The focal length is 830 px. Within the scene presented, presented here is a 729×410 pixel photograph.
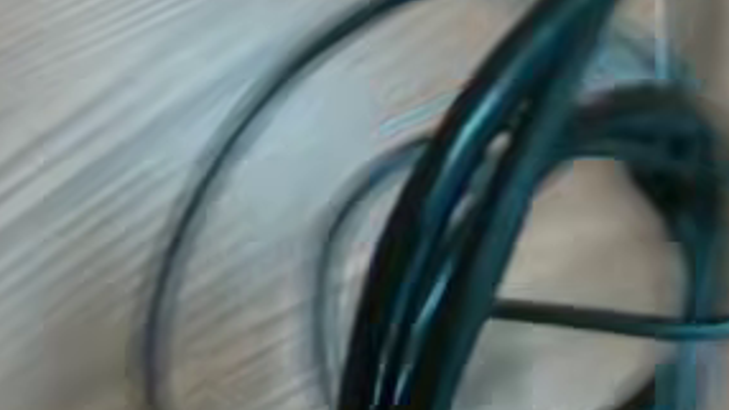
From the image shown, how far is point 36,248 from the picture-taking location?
1.090ft

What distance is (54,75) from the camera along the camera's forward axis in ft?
1.108

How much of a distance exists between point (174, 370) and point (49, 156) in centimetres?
10.0

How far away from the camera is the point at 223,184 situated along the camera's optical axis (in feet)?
1.140

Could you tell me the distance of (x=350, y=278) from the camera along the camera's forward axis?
35.4cm

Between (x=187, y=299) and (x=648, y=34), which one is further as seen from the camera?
(x=648, y=34)

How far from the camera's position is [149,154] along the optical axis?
34.3 centimetres

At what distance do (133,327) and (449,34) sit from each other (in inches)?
7.28

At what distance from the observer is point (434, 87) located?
1.203 feet

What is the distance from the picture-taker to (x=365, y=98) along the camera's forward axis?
361 millimetres

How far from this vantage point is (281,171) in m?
0.352

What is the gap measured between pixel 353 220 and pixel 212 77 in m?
0.084

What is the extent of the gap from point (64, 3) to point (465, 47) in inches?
6.71

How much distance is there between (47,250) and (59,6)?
0.328ft

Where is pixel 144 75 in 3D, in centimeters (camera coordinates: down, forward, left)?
(-5.4, 34.4, 9.1)

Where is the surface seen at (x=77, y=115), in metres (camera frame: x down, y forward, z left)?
(-0.036, 0.338, 0.117)

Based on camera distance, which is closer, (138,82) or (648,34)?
(138,82)

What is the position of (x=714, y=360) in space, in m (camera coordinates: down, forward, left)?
(0.073, 0.383, -0.164)

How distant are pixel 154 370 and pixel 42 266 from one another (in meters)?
0.061

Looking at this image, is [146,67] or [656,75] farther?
[656,75]

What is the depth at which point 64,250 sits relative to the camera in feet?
1.097
